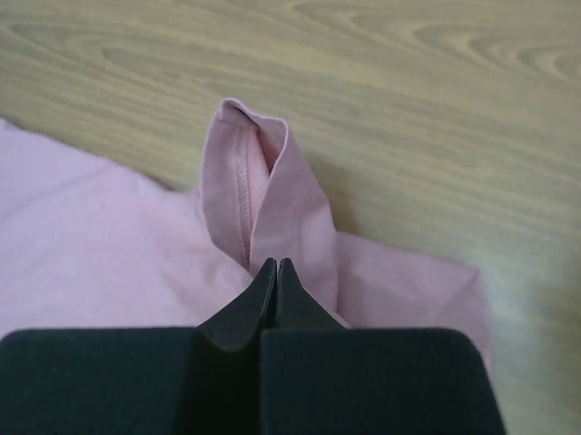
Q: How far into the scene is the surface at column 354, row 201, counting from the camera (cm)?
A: roughly 23.7 cm
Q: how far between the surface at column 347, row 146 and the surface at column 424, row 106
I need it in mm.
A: roughly 56 mm
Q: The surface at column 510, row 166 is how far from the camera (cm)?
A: roughly 21.4 cm
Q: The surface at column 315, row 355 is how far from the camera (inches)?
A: roughly 1.3 in
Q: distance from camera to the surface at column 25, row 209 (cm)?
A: roughly 31.5 cm
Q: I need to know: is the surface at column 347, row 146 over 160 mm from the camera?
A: yes
